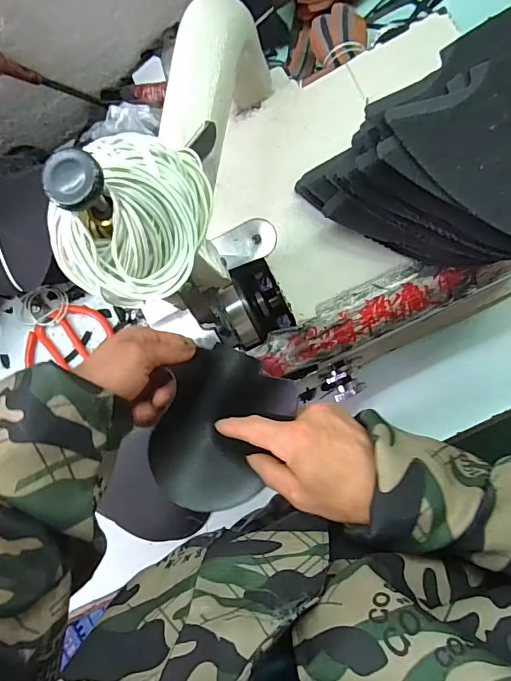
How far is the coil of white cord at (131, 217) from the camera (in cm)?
21.2
